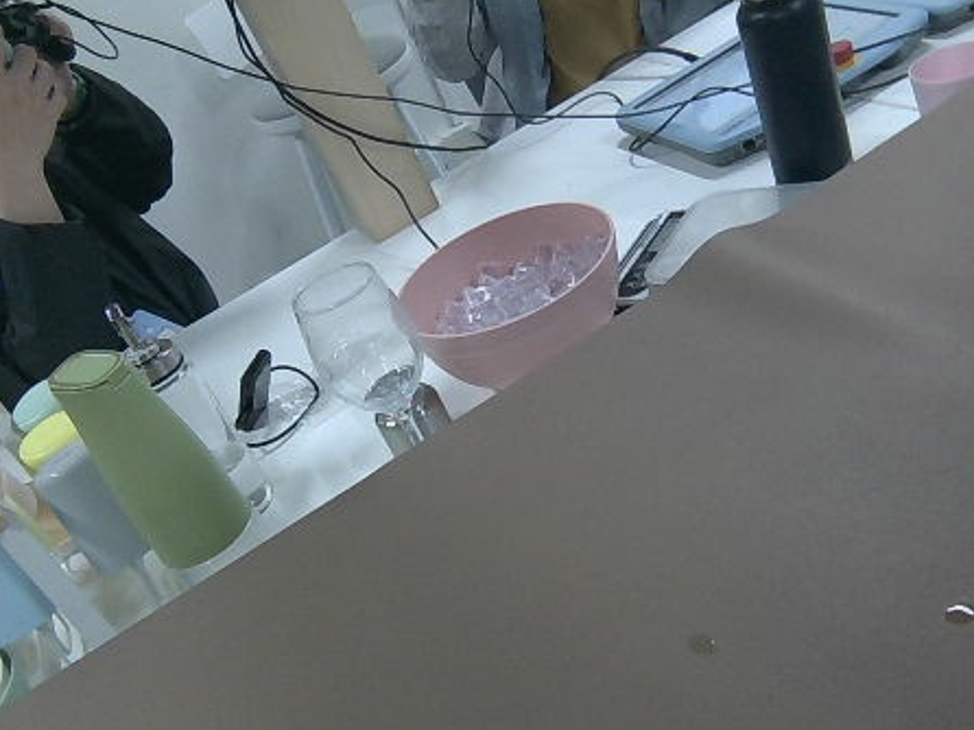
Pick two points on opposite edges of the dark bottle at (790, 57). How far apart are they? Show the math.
Actual span ≈ 6.7 cm
Edge pixels: (748, 66), (829, 50)
Span in pixels = √((829 - 748)² + (66 - 50)²) = 83 px
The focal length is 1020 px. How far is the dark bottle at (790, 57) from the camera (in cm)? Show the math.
Depth = focal length · actual span / span in pixels = 1020 · 6.7 / 83 = 82.3 cm
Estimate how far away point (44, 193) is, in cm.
109.2
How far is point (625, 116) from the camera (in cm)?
117.6
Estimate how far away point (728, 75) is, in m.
1.168
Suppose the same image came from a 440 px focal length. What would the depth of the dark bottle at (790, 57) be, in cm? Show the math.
Depth = focal length · actual span / span in pixels = 440 · 6.7 / 83 = 35.5 cm
